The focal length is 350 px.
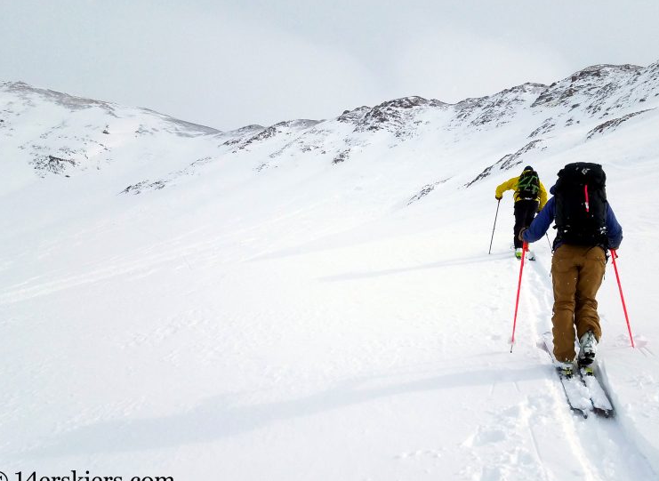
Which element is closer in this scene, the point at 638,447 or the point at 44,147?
the point at 638,447

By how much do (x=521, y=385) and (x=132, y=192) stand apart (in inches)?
1835

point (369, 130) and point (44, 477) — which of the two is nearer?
point (44, 477)

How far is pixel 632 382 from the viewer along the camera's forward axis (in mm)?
3013

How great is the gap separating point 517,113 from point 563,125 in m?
11.4

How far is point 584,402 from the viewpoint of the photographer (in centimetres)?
289

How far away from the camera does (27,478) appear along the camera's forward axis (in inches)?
115

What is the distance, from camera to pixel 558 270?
3595mm

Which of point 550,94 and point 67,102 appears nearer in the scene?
point 550,94

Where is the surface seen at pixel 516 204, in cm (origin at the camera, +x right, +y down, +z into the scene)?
(445, -87, 813)

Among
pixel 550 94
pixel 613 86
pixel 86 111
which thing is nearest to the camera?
pixel 613 86

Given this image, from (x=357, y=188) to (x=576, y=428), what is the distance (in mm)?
26240

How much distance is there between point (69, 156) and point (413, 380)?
68473 millimetres

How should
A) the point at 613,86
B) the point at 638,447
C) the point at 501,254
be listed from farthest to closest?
the point at 613,86, the point at 501,254, the point at 638,447

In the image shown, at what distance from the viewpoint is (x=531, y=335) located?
13.8 ft

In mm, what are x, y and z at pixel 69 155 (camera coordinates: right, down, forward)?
(-41034, -13567, 55926)

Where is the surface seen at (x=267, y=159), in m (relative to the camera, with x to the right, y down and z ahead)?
(-7.47, -9.83, 42.15)

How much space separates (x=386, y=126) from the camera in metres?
46.8

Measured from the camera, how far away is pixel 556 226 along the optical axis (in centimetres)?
354

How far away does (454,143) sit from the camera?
1523 inches

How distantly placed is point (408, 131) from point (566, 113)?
685 inches

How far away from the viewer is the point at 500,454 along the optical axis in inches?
97.1

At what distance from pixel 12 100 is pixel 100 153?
34.9 meters
